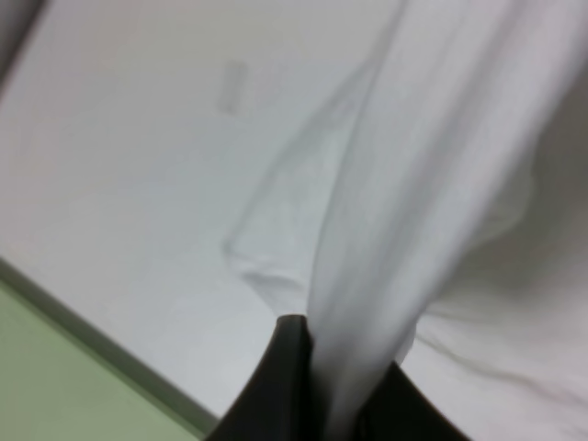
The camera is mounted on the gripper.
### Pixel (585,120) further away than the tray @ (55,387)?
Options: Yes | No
No

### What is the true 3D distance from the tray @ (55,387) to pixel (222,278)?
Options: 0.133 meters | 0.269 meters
0.133 meters

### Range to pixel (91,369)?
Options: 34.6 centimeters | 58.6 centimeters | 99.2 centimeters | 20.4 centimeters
34.6 centimeters

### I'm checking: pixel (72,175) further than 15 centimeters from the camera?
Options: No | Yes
Yes

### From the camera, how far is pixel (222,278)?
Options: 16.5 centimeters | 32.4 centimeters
32.4 centimeters

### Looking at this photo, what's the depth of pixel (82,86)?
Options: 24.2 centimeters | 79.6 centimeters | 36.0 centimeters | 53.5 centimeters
36.0 centimeters

